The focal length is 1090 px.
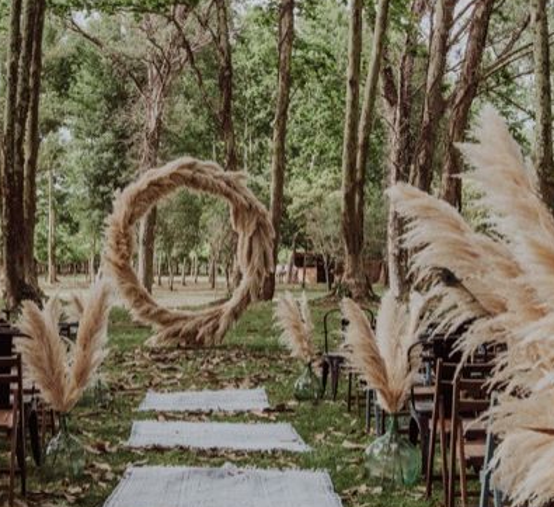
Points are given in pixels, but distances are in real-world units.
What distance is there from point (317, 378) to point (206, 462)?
12.8ft

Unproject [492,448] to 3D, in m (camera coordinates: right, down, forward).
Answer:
(1.10, 1.00, 5.56)

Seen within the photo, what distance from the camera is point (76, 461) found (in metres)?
7.75

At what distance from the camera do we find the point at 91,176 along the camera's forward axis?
1471 inches

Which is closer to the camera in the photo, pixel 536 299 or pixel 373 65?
pixel 536 299

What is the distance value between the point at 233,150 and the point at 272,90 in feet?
43.2

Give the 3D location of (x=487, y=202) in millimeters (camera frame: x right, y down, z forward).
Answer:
(703, -167, 3688)

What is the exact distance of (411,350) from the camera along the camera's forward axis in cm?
798

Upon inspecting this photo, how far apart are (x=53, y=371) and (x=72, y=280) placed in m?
57.4

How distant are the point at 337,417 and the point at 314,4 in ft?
48.8

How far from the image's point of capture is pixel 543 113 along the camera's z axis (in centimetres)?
1120

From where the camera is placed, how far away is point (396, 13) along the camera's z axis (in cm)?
2270

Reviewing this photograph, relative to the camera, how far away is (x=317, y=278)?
51014mm

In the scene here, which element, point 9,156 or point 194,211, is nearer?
point 9,156

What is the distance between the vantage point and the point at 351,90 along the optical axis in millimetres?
18903

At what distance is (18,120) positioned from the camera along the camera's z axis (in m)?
16.2

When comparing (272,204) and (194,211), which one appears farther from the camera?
(194,211)

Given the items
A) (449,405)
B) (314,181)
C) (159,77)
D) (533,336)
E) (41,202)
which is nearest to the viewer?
(533,336)

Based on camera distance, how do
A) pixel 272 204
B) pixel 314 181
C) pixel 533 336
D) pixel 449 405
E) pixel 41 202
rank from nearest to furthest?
pixel 533 336
pixel 449 405
pixel 272 204
pixel 314 181
pixel 41 202

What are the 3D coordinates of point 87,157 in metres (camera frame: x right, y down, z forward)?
(-6.50, -3.27, 37.47)

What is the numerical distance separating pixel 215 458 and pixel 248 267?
8.38 meters

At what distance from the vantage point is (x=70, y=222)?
52.0 meters

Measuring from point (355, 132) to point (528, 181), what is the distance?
15232 mm
